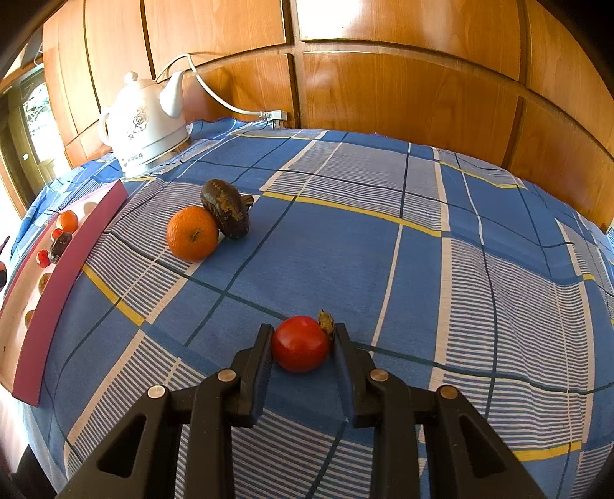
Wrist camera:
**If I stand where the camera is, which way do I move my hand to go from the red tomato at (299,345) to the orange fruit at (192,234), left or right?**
Left

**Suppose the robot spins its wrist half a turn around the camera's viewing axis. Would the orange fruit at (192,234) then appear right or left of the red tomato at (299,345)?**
Right

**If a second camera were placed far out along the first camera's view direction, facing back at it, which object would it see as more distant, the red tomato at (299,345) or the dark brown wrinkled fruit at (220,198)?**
The red tomato

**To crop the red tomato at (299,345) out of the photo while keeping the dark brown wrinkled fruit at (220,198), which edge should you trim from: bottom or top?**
Bottom

